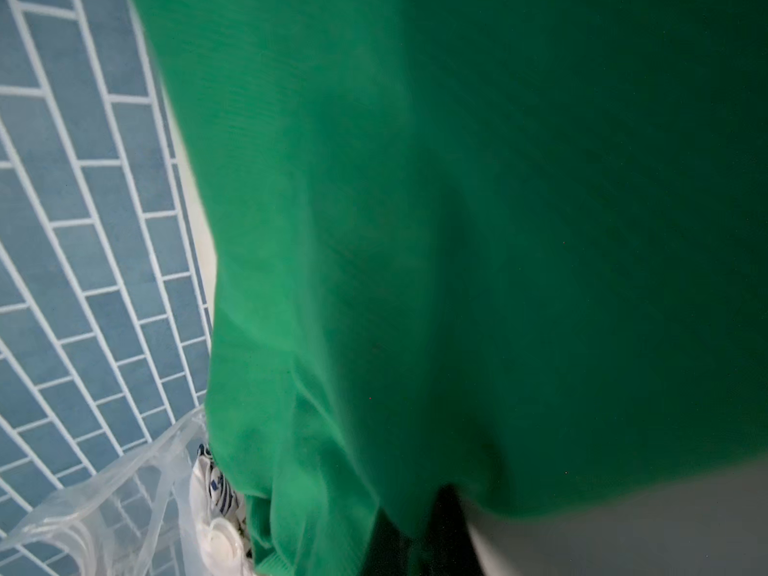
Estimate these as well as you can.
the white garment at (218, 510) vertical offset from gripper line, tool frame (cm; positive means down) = 28.1
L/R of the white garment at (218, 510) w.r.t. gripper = left
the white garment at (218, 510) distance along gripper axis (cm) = 16.1
